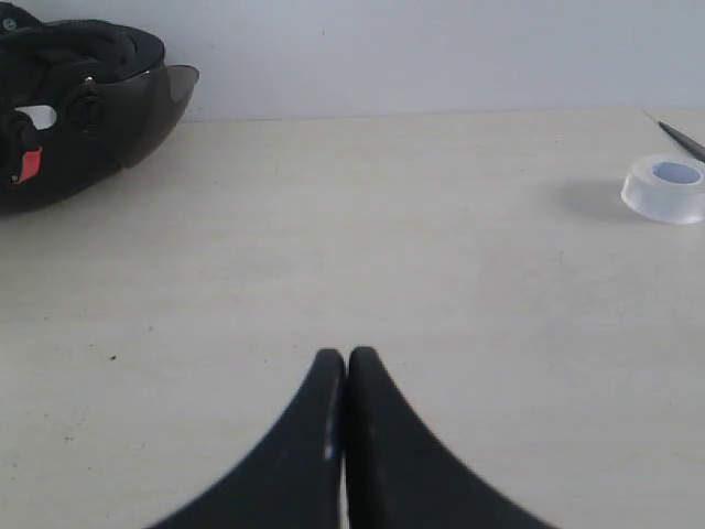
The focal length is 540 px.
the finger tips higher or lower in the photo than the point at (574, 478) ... Higher
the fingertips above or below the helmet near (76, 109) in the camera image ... Below
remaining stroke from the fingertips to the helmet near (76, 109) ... 13.5 in
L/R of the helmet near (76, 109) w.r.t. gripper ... Left
